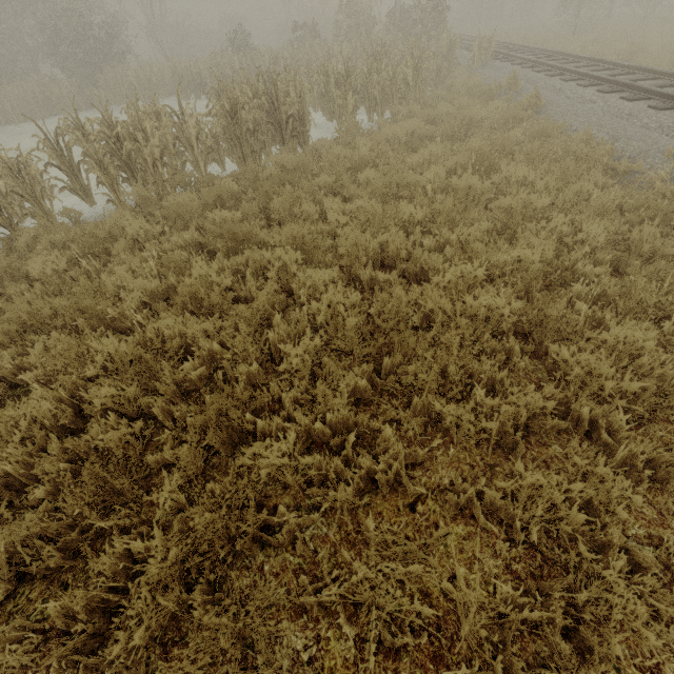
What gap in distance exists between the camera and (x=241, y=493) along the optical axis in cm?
289

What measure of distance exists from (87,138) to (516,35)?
94.7ft

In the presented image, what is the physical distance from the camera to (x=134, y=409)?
3.50 m

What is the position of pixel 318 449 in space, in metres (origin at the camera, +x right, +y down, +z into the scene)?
(-0.17, 1.05, 3.15)

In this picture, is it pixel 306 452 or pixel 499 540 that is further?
pixel 306 452

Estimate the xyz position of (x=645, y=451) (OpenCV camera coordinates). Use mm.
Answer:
(2339, 868, 2559)

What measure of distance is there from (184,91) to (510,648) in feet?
80.7

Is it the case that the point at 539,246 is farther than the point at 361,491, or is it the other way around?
the point at 539,246

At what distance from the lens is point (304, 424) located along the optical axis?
3.00 m

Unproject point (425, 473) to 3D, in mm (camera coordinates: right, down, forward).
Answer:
(765, 1173, 2898)

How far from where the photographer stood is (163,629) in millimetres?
2307

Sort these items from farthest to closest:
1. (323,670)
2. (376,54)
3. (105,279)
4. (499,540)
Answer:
(376,54), (105,279), (499,540), (323,670)

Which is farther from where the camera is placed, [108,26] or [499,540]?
[108,26]

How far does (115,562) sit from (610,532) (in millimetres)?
3386

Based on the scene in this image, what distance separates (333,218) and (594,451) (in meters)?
4.70

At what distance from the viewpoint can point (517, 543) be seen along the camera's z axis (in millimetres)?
2469

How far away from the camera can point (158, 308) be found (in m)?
4.86

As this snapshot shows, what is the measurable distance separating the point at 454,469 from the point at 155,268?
5004mm

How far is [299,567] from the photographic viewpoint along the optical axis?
249cm

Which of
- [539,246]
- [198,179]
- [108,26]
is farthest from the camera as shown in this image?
[108,26]

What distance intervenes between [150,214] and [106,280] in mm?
3425

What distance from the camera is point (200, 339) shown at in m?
3.76

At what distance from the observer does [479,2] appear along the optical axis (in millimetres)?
32281
